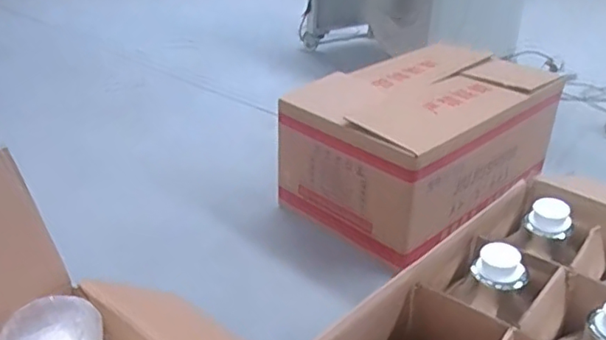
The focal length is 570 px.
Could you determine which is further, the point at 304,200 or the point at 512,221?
the point at 304,200

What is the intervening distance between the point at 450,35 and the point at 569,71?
0.69 m

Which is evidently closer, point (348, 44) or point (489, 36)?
point (489, 36)

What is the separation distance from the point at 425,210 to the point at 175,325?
0.67 m

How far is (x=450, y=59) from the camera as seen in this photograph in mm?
1702

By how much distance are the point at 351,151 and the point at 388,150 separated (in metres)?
0.10

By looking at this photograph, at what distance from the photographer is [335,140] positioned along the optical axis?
52.85 inches

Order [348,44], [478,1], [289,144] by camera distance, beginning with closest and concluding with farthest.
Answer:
[289,144] → [478,1] → [348,44]

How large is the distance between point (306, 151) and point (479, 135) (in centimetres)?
40.9

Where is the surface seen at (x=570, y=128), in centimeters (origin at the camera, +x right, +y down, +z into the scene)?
(95.8, -14.9, 206.1)

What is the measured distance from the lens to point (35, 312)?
2.368 ft

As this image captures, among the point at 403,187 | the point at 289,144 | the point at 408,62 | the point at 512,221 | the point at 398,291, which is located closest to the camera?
the point at 398,291

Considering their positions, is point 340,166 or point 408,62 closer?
point 340,166

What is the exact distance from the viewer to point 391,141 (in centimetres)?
124.6

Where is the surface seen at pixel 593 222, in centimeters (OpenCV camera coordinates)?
(33.8, 6.1, 67.0)

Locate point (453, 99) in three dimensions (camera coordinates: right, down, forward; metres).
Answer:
(0.375, -0.176, 1.436)

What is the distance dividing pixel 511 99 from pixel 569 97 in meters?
1.01

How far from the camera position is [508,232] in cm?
73.4

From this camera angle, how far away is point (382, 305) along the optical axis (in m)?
0.54

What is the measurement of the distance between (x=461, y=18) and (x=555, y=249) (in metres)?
1.76

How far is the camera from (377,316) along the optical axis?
54.0 centimetres

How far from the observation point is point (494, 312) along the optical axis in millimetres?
577

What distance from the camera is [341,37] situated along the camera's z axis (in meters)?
2.85
